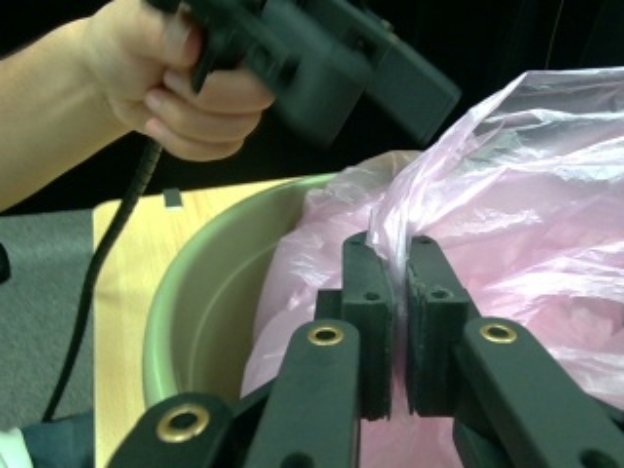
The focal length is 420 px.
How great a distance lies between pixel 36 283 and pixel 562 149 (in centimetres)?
155.8

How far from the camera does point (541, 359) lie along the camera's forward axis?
0.060m

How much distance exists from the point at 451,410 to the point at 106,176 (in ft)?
5.136

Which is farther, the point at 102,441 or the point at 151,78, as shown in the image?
the point at 102,441

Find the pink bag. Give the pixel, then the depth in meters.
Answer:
(603,195), 0.139 meters

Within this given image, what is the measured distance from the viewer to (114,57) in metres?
0.204

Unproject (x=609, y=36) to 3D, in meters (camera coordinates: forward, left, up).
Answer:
(1.257, -0.948, 0.632)

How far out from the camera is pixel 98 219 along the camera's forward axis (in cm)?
54.9

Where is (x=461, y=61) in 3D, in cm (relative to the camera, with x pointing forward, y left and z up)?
(146.7, -53.6, 61.8)

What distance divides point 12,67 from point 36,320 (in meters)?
1.233

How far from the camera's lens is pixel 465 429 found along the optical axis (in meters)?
0.068

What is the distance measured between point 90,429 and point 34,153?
0.235 metres

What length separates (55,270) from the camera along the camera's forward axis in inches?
56.27

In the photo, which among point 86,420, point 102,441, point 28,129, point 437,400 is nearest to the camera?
point 437,400

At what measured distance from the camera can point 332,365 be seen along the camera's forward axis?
62mm

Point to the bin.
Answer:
[203, 303]

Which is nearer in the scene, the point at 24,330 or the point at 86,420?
the point at 86,420

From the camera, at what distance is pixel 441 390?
77 millimetres

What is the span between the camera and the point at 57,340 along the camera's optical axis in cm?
121.8
